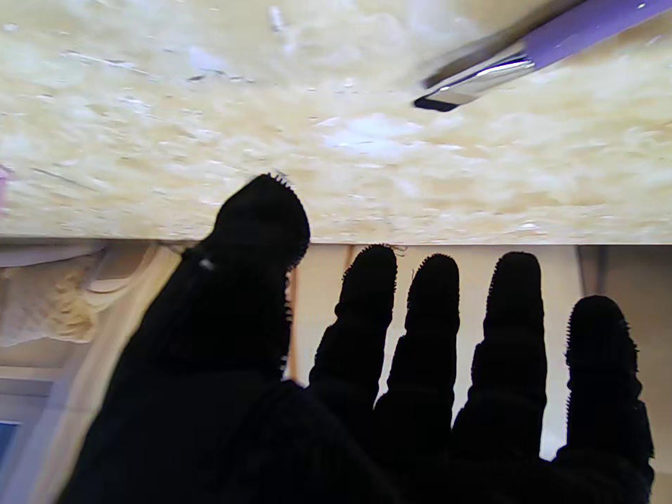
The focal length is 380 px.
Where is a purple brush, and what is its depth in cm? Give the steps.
Position in the image: (581, 33)
Opposite edges: (537, 27), (554, 63)
Apparent span = √((554 − 537)² + (63 − 27)²) = 40 px
Real span ≈ 1.5 cm
Distance from the camera = focal length × real span / apparent span = 380 × 1.5 / 40 = 14.2 cm
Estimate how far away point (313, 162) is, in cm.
29.4
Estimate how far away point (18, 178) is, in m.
0.371
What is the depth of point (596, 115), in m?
0.209
